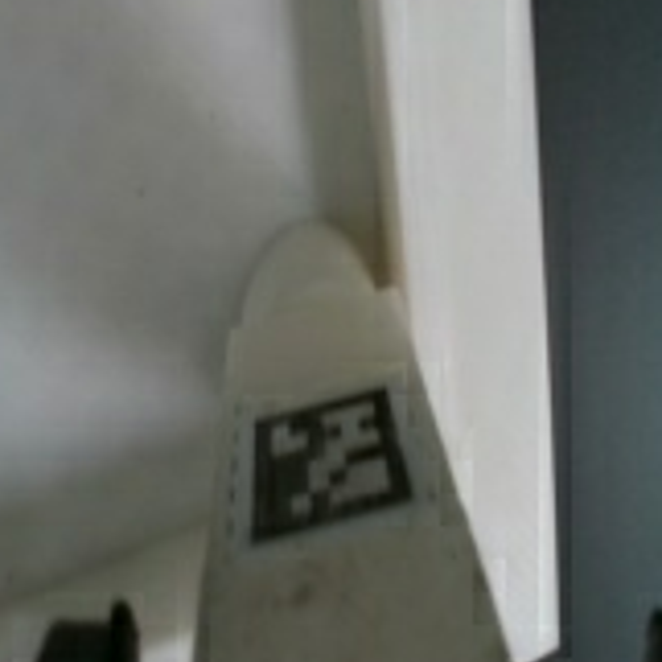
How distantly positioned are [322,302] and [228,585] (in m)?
0.05

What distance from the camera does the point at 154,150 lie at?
0.445 ft

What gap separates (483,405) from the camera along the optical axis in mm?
128

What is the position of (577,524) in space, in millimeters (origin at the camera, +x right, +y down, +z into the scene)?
(66, 29, 172)

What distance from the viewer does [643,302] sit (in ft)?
0.53

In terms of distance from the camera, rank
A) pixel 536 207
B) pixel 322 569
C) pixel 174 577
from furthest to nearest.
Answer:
pixel 174 577, pixel 536 207, pixel 322 569

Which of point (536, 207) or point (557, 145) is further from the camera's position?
point (557, 145)

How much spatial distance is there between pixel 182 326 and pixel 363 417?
0.206 feet

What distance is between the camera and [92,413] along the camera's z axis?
0.14 m

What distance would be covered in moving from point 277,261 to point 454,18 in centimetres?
4.6

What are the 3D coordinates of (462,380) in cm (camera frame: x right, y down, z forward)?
(2.6, 0.5, 12.7)

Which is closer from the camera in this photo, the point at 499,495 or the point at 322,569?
the point at 322,569

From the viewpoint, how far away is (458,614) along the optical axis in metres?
0.07

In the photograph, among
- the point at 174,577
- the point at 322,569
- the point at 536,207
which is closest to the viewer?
the point at 322,569

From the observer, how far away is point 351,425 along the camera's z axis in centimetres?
9.2

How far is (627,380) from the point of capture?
16.6cm

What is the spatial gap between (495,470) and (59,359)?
93 mm

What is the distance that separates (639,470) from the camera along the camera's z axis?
0.17 meters

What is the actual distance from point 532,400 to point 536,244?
0.060ft

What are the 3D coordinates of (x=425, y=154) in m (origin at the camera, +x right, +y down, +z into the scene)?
(0.017, -0.018, 0.117)

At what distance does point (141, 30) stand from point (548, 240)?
0.10m

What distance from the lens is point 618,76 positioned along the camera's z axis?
0.15 meters

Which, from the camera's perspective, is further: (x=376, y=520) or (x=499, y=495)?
(x=499, y=495)
